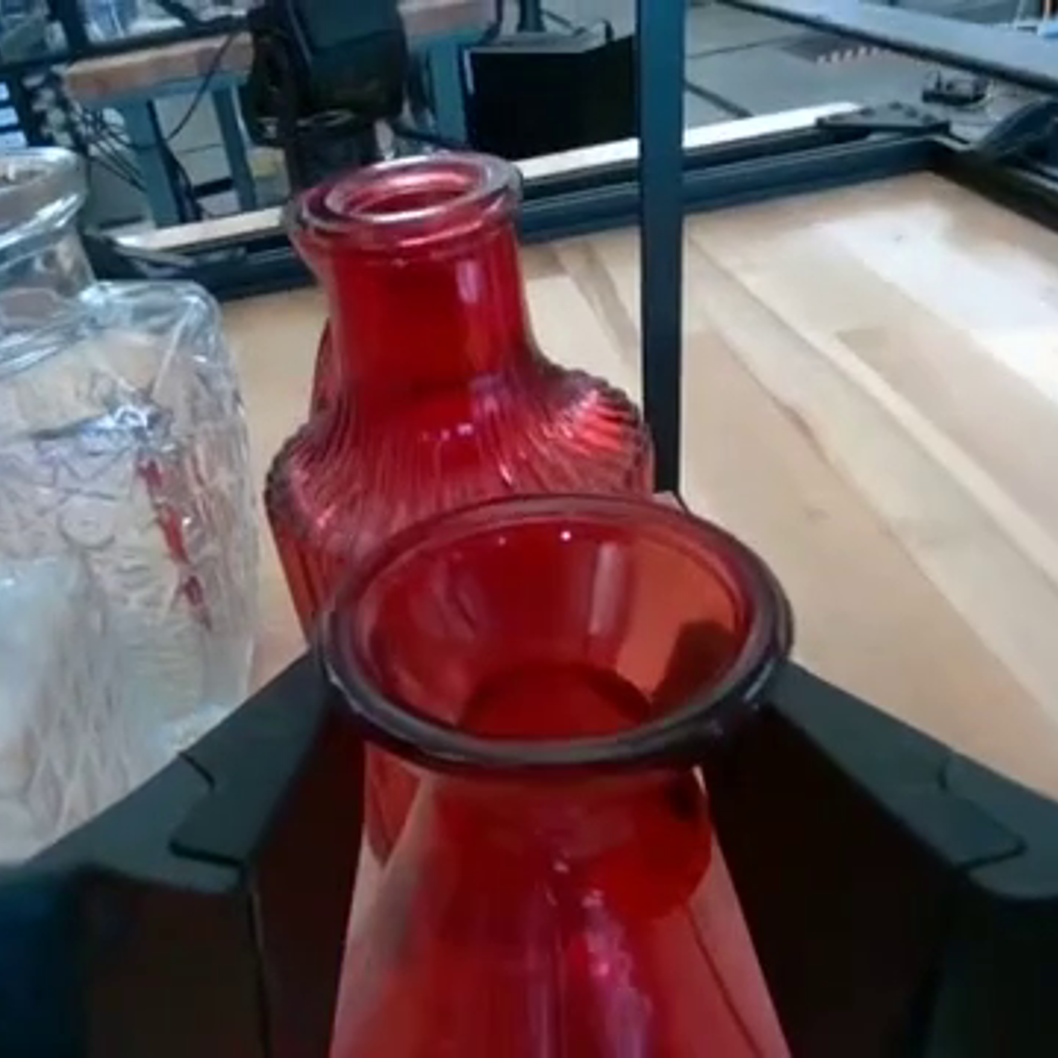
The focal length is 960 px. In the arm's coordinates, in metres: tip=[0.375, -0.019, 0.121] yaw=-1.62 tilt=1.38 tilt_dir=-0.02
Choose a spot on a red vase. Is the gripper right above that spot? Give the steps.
Red vase: pixel (553, 774)
Going straight down, the gripper lands at: (519, 689)
Error right in the image: about 0.001 m
Error up in the image: about -0.028 m
Image right, in the arm's axes = (cos(yaw), sin(yaw)) = (cos(-1.62), sin(-1.62)) = (-0.049, -0.999)
Image up, in the arm's axes = (-sin(yaw), cos(yaw)) = (0.999, -0.049)
Move = error right * image right + error up * image up = 0.001 * (-0.049, -0.999) + (-0.028) * (0.999, -0.049) = (-0.028, 0.000) m
Target = tip + move = (0.375, -0.019) + (-0.028, 0.000) = (0.347, -0.019) m
Length of the move = sqrt((-0.028)^2 + 0.000^2) = 0.028 m
Lined up (within 0.02 m)? 0.028 >= 0.02, so no
